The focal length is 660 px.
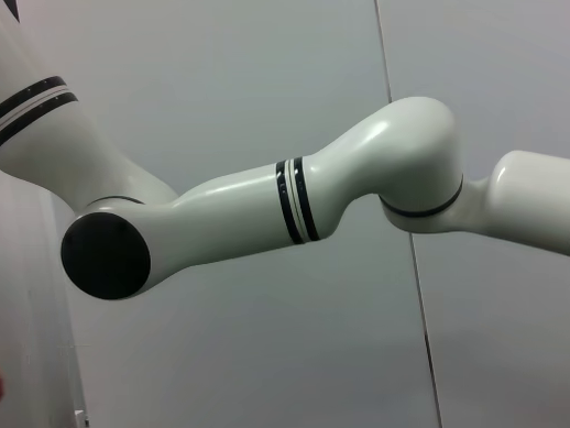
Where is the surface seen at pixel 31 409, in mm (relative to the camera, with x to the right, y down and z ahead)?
(-1125, 872, 3026)

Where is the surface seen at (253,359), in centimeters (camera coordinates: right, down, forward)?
(-3.5, 16.5, 75.5)

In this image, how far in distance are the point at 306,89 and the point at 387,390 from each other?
354 mm

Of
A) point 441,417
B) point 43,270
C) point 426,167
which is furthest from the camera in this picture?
point 43,270

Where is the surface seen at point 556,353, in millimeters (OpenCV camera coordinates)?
(308, 159, 750)

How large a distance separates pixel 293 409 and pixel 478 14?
0.494 meters

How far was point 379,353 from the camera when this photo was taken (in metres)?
0.754

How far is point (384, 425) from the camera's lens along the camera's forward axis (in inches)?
29.64

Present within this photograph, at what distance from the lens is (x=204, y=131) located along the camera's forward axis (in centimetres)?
75.8

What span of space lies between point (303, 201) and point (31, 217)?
3.166 meters

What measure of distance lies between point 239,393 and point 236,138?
0.948ft

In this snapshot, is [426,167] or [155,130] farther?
[155,130]

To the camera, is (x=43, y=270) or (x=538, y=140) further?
(x=43, y=270)

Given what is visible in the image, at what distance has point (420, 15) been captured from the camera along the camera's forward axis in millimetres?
755

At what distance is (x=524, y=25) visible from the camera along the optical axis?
2.472ft

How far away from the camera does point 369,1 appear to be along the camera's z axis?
0.756 meters

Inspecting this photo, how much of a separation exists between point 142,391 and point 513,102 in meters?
0.531

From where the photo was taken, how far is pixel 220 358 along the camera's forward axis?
0.756 meters

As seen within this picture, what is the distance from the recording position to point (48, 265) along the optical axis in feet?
11.306

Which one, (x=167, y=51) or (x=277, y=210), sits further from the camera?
(x=167, y=51)

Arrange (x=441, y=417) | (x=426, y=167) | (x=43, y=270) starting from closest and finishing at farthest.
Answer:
1. (x=426, y=167)
2. (x=441, y=417)
3. (x=43, y=270)

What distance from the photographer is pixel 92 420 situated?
29.83 inches

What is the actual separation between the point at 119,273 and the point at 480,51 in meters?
0.507
